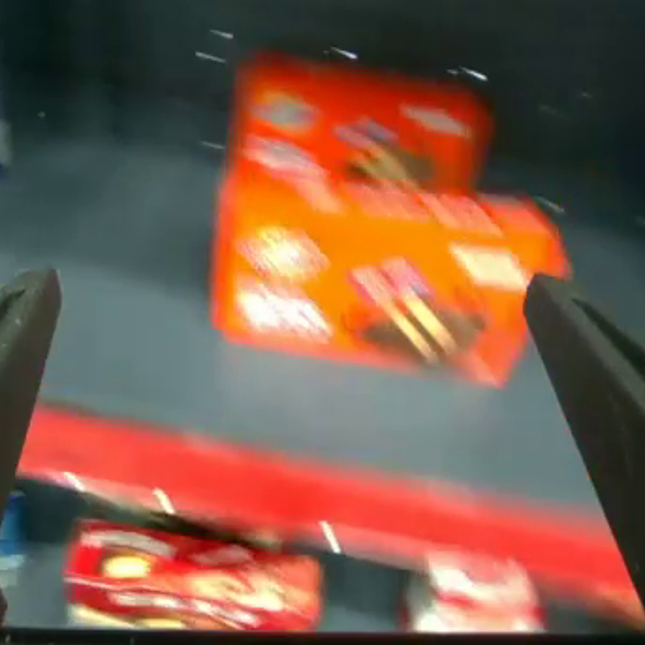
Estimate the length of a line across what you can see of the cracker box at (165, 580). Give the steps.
Physical size ≈ 22.9 cm
Opposite edges: (68, 569), (320, 599)
Size in pixels = sqrt((320 - 68)^2 + (599 - 569)^2) = 254 px
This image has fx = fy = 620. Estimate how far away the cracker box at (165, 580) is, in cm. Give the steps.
Distance = focal length * physical size / size in pixels = 620 * 22.9 / 254 = 55.9 cm
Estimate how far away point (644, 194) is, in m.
0.494
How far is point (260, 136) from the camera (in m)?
0.480
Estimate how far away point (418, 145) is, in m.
0.464
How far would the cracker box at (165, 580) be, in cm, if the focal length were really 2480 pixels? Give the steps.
Distance = focal length * physical size / size in pixels = 2480 * 22.9 / 254 = 223.6 cm
